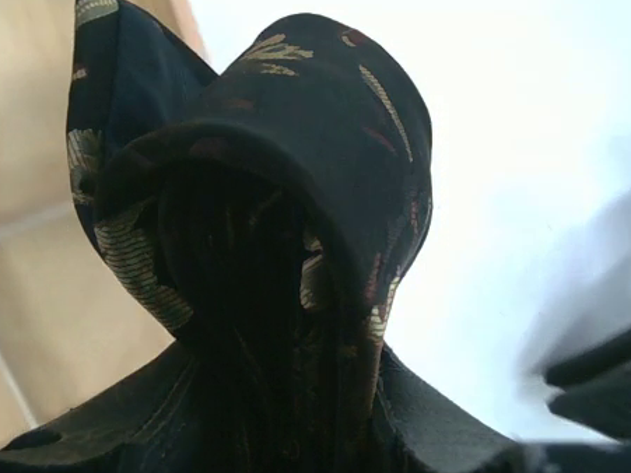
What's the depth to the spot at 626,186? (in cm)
It's about 45.2 centimeters away.
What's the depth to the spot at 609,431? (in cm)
It's about 38.6 centimeters away.
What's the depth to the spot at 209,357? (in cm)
It's about 10.8 centimeters away.
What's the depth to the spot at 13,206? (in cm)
It's about 25.1 centimeters away.
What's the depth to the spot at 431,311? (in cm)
It's about 37.4 centimeters away.
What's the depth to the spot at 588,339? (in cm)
It's about 45.4 centimeters away.
